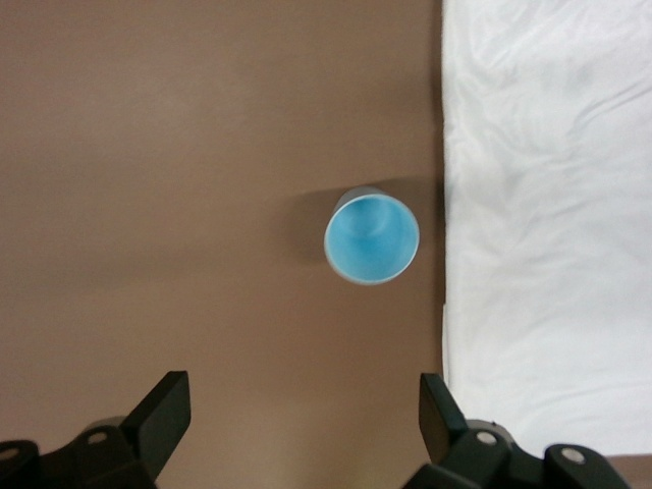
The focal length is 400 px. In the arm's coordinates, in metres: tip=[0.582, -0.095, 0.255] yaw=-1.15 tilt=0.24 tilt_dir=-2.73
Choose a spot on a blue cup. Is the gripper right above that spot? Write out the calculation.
Blue cup: pixel (372, 231)
Spot straight below the gripper: (318, 228)
Offset right in the image ≈ 0.055 m
Offset up in the image ≈ -0.003 m
Image right, in the arm's axes = (cos(yaw), sin(yaw)) = (cos(-1.15), sin(-1.15)) = (0.408, -0.913)
Image up, in the arm's axes = (-sin(yaw), cos(yaw)) = (0.913, 0.408)
Move = offset right × image right + offset up × image up = 0.055 × (0.408, -0.913) + (-0.003) × (0.913, 0.408) = (0.020, -0.051) m
New position = tip + move = (0.582, -0.095) + (0.020, -0.051) = (0.602, -0.146) m
Length of the move = √(0.020² + (-0.051)²) = 0.055 m
Lined up (within 0.02 m)? 0.055 ≥ 0.02, so no
